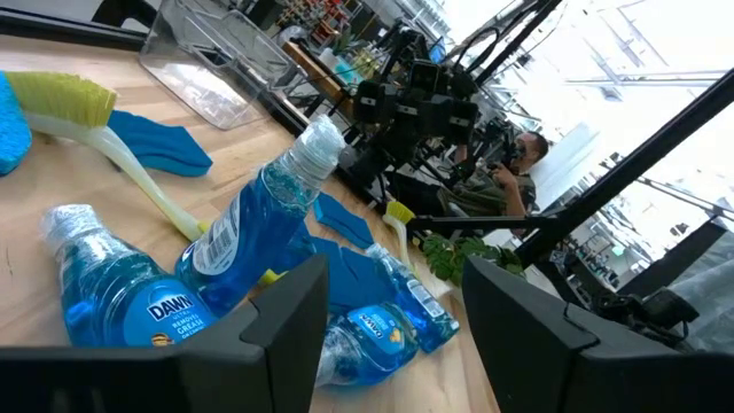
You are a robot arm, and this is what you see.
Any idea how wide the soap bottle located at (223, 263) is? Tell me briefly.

Just about 4.3 centimeters.

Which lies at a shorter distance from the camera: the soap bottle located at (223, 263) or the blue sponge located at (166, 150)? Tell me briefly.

The soap bottle, by the look of it.

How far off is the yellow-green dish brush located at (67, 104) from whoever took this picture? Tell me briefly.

The depth is 28.6 centimeters.

